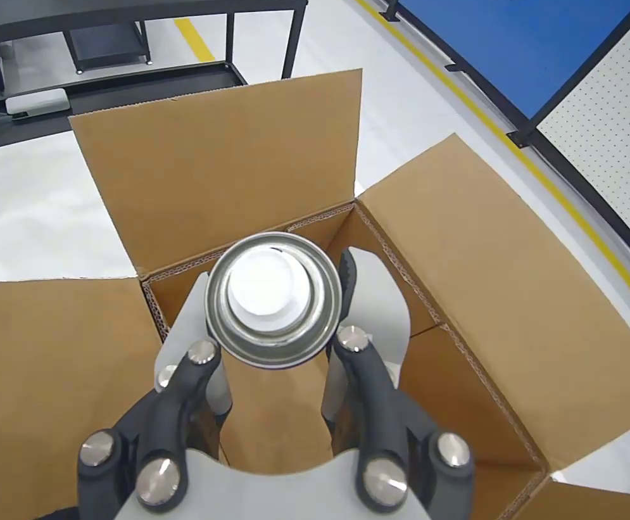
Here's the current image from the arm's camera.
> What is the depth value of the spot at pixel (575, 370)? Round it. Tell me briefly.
Approximately 27 cm.
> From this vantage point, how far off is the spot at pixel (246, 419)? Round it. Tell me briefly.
33 cm.
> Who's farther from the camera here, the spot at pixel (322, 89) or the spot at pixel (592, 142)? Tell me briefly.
The spot at pixel (592, 142) is deeper.
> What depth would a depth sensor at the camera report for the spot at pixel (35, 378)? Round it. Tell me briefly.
Roughly 15 cm from the viewpoint.
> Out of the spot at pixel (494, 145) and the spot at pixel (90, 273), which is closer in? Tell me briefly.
The spot at pixel (90, 273) is closer to the camera.
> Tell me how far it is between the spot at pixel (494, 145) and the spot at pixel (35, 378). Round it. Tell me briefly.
They're about 238 cm apart.
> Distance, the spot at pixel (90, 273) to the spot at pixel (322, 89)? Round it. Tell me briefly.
About 36 cm, straight-line.
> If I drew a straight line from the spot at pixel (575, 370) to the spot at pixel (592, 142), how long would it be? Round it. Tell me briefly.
I get 223 cm.
